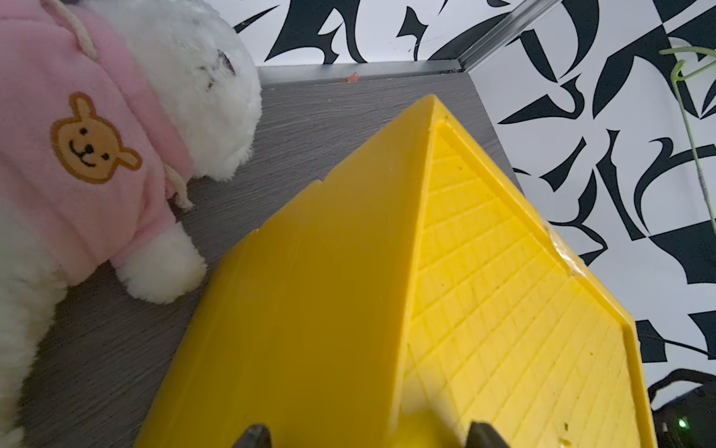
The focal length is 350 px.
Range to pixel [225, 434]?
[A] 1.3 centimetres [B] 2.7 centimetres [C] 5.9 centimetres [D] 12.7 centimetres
[D]
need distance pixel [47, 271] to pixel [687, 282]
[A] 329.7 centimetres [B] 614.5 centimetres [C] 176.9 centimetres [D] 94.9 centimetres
[D]
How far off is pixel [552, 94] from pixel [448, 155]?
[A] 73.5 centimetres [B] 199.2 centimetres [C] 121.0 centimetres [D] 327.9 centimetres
[A]
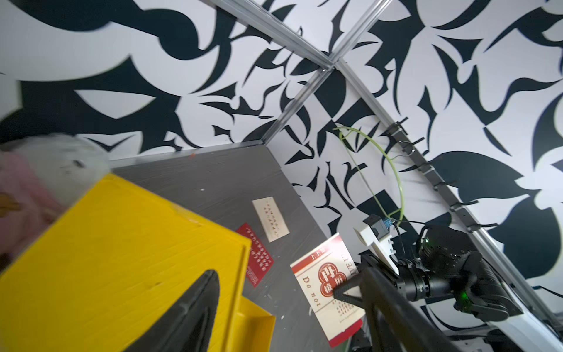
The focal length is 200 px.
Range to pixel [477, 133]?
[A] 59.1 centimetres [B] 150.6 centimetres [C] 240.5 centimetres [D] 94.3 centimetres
[A]
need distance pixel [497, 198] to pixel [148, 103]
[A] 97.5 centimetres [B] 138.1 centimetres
[A]
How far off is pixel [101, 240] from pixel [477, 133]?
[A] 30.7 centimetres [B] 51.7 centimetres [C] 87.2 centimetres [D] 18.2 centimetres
[C]
